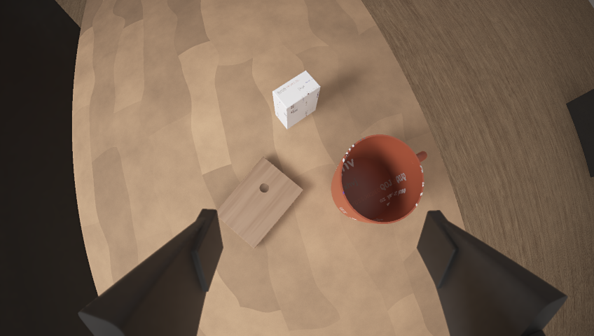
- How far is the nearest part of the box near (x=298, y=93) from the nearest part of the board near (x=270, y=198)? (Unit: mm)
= 47
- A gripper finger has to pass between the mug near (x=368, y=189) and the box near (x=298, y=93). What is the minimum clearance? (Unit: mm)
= 73
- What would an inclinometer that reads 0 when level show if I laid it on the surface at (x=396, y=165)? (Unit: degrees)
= 87
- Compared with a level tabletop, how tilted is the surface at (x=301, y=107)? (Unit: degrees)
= 90
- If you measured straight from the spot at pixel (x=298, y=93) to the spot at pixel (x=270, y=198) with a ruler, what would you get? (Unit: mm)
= 123
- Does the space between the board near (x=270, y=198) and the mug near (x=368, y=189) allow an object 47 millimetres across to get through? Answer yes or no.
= no
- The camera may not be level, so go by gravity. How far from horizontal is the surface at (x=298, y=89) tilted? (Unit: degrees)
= 0
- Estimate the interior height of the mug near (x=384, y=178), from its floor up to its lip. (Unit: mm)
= 76
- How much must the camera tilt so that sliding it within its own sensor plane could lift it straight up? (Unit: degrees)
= 79
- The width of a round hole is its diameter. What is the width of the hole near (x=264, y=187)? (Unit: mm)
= 11
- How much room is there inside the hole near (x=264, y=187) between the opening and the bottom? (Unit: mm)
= 5
